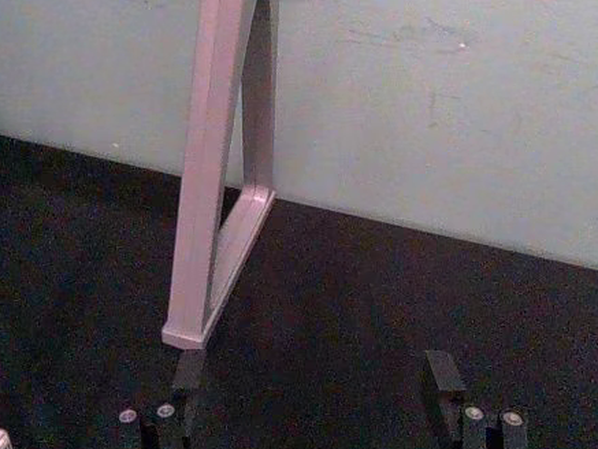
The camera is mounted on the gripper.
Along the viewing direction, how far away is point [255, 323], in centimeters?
About 35 cm.
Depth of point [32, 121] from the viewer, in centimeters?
The camera is 48 cm from point [32, 121].
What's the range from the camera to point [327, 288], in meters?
Maybe 0.38 m.
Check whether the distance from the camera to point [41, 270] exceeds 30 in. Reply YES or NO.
NO
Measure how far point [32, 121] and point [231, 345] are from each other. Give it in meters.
approx 0.30 m
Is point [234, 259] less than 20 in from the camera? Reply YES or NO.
YES
